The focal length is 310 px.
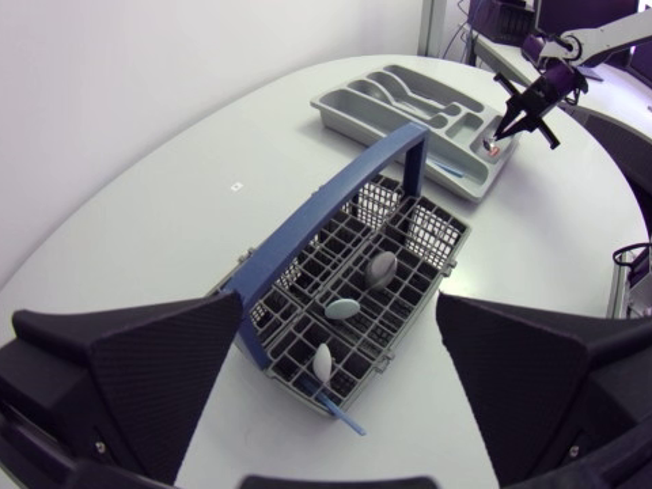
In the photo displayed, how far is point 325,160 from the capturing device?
1.716 feet

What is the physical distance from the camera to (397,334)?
223 mm

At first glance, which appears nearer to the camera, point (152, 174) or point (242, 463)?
point (242, 463)

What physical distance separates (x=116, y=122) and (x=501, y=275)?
74.4 cm

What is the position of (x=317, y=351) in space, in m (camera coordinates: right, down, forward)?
(-0.006, 0.072, 0.199)

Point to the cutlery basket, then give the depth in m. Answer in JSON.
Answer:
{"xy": [385, 238], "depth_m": 0.274}

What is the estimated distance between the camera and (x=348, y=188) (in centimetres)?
17.8

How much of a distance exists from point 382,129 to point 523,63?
33.24 inches

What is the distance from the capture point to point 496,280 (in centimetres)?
37.1

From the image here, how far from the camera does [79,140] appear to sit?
0.44 meters

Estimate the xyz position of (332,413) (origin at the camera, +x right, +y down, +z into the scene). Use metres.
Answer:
(0.003, 0.120, 0.194)

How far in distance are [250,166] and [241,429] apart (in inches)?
16.57

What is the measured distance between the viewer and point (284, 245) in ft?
0.53

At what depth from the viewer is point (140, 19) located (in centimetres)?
39.0

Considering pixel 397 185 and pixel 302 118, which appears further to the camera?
pixel 302 118

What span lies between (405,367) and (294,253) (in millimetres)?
233

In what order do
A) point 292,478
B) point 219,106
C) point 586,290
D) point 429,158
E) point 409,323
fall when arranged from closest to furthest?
1. point 409,323
2. point 292,478
3. point 586,290
4. point 429,158
5. point 219,106

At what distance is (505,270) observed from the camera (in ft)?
1.24
